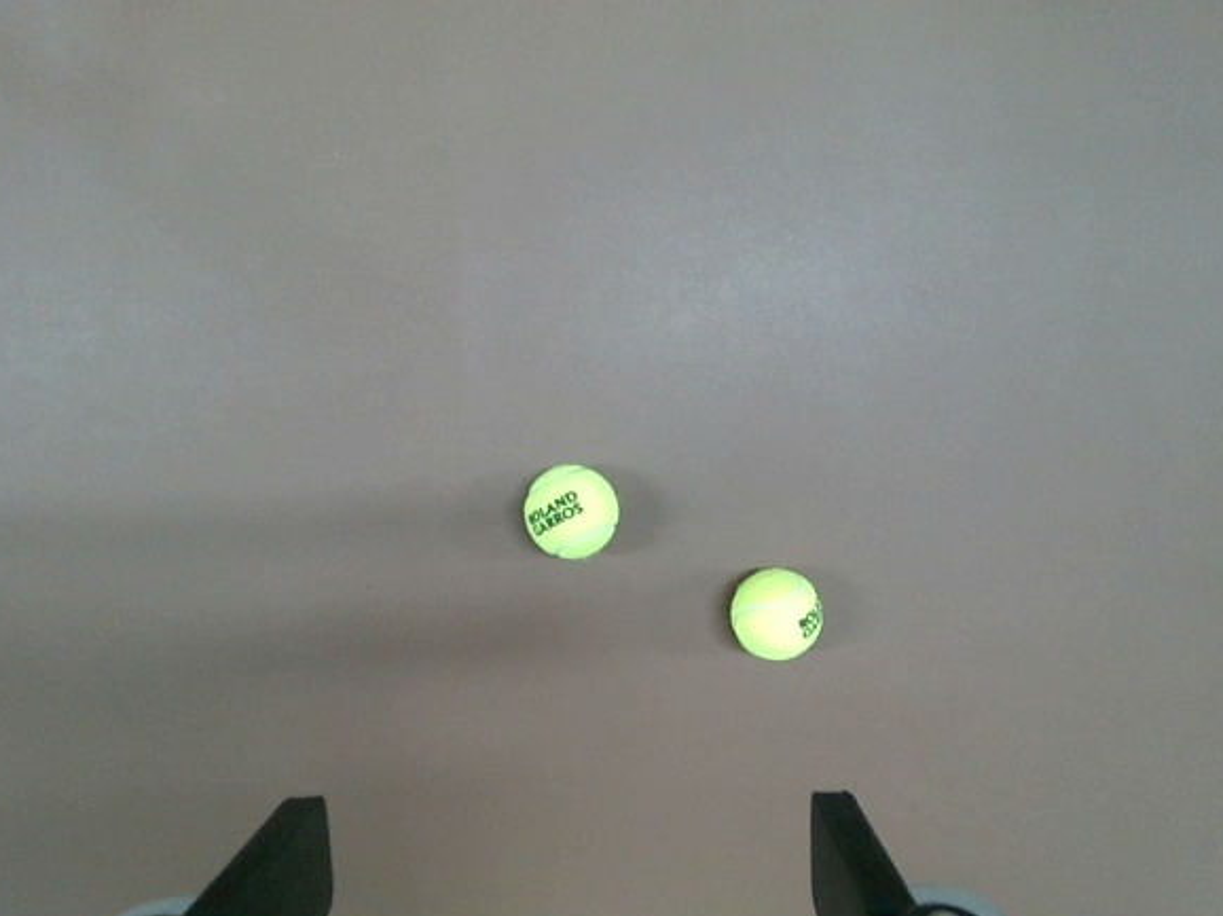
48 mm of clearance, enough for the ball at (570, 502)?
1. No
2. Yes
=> 1.
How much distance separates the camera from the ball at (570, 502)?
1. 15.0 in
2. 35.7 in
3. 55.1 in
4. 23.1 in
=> 4.
